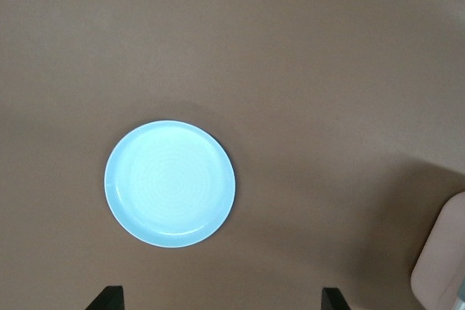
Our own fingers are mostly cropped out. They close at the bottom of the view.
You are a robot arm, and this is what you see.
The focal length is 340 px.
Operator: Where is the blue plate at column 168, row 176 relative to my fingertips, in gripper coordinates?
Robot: left by 10.1cm, up by 3.8cm and forward by 33.4cm
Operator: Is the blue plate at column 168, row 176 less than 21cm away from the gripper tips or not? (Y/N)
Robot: N
